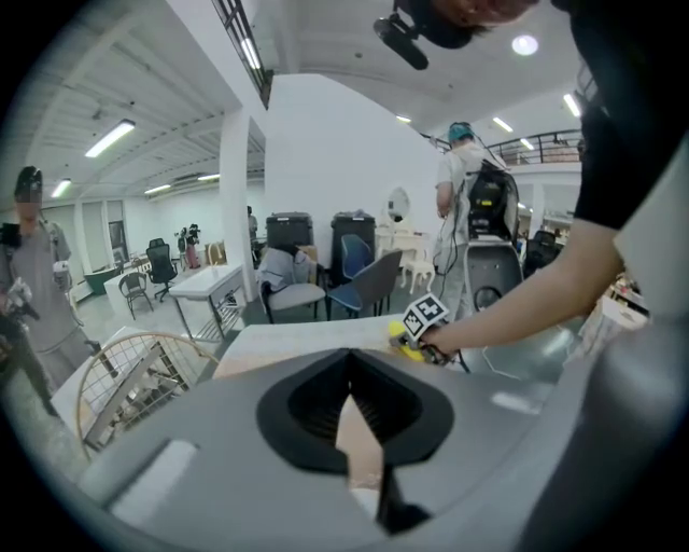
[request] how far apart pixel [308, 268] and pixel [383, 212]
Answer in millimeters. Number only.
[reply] 1880
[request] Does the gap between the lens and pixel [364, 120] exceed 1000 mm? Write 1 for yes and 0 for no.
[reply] 1
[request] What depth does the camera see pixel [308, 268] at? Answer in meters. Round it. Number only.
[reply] 1.40
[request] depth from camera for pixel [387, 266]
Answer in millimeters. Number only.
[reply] 1005
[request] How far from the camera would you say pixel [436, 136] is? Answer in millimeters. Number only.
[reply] 5233
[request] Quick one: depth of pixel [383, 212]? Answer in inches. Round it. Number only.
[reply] 106
